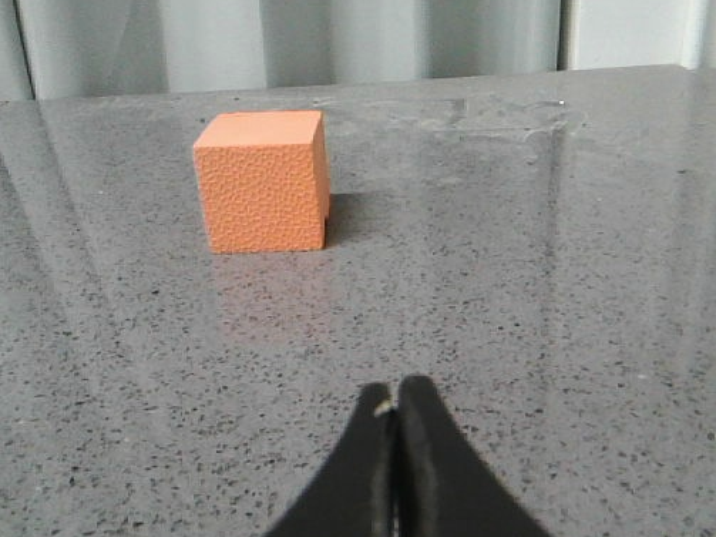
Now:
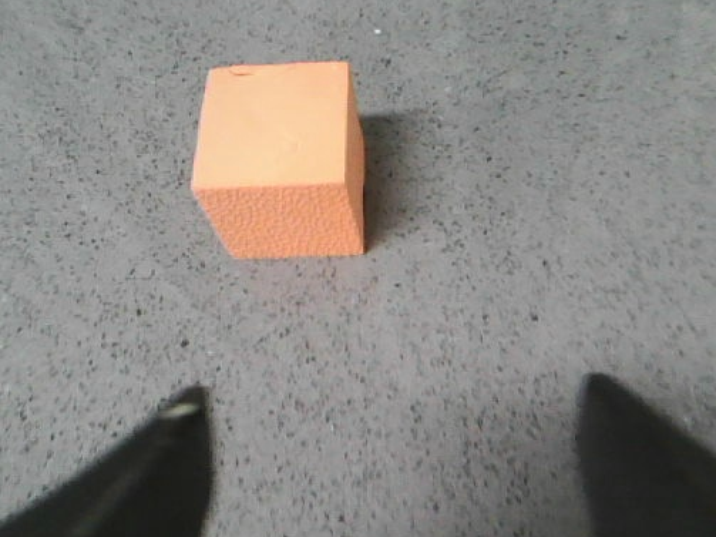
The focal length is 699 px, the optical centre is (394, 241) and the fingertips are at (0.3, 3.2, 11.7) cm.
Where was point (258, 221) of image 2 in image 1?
[239, 193]
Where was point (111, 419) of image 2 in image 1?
[76, 330]
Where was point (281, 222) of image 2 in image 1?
[257, 196]
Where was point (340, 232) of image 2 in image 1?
[304, 214]
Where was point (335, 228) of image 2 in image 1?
[300, 207]
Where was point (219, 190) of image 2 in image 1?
[214, 149]
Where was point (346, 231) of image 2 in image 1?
[309, 212]
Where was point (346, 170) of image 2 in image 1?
[313, 143]
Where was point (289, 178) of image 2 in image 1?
[268, 141]
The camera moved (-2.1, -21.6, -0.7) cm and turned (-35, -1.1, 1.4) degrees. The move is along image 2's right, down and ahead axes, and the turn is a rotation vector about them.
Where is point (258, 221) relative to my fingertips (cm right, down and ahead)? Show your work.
In image 1: (239, 193)
Lens distortion: small
Corrected for the turn = (239, 193) rotated by (35, 1.1, -1.4) degrees = (205, -316)
Shift in y = -316 - 221 = -537 px
Pixels from centre = -316 - 241 = -557 px
Depth = (focal length · move down - pixels from centre · move ahead) / shift = (699 · (-21.6) - (-557) · (-0.7)) / (-537) = (-15098.4 - 389.9) / (-537) = -15488.3 / (-537) = 28.8 cm
Right of the camera = (x - centre x) · depth / focal length = (258 - 394) · 28.8 / 699 = -5.6 cm
Down from the camera = (y - centre y) · depth / focal length = (221 - 241) · 28.8 / 699 = -0.8 cm
Offset = (right, down, depth) - fingertips = (-5.6, -0.8, 28.8) - (0.3, 3.2, 11.7) = (-5.9, -4.0, 17.1) cm
If I closed now, would that point be between the fingertips? no
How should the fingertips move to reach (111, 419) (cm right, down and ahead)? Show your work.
In image 1: (76, 330)
Lens distortion: small
Corrected for the turn = (76, 330) rotated by (35, 1.1, -1.4) degrees = (53, -116)
Shift in y = -116 - 419 = -535 px
Pixels from centre = -116 - 241 = -357 px
Depth = (focal length · move down - pixels from centre · move ahead) / shift = (699 · (-21.6) - (-357) · (-0.7)) / (-535) = (-15098.4 - 249.9) / (-535) = -15348.3 / (-535) = 28.7 cm
Right of the camera ≈ -11.5 cm
Down from the camera ≈ 7.3 cm
Offset = (right, down, depth) - fingertips = (-11.5, 7.3, 28.7) - (0.3, 3.2, 11.7) = (-11.8, 4.1, 17.0) cm
If I closed now, would that point be between the fingertips? no
